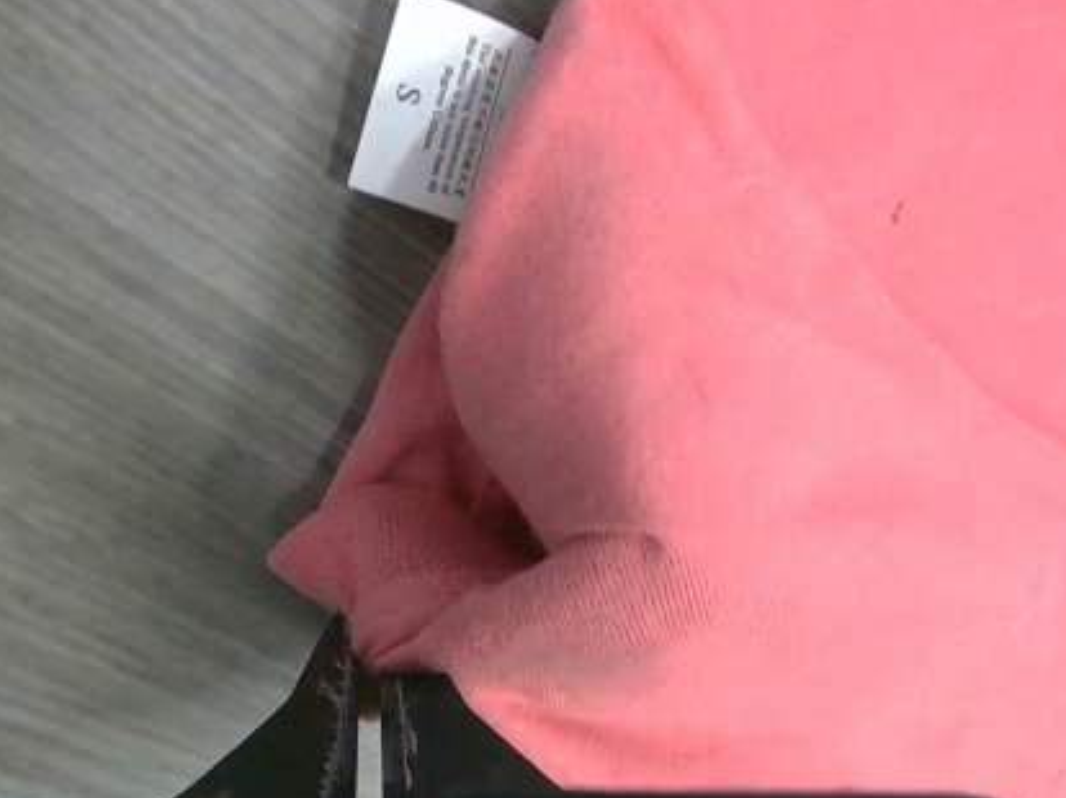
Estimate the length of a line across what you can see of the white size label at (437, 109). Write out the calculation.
Real span ~ 2.8 cm
Edge pixels: (404, 205), (472, 8)
Span in pixels = sqrt((472 - 404)**2 + (205 - 8)**2) = 208 px
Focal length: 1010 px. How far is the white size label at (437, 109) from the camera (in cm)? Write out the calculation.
Distance from the camera = focal length * real span / span in pixels = 1010 * 2.8 / 208 = 13.6 cm
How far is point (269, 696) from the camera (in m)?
0.153
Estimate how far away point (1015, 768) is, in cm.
21.9
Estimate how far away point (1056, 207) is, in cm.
18.4
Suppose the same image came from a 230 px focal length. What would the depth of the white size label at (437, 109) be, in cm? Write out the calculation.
Distance from the camera = focal length * real span / span in pixels = 230 * 2.8 / 208 = 3.1 cm
